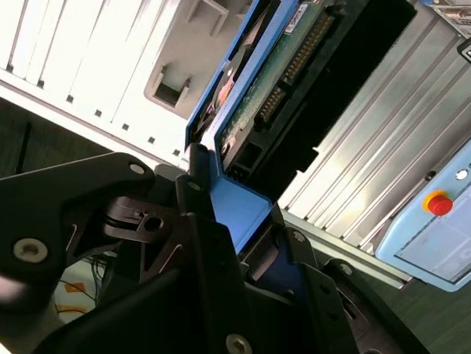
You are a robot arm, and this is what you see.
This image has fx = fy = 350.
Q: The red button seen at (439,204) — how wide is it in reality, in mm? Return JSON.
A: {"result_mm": 29}
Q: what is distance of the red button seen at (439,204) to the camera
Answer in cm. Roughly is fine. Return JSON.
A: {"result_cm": 48}
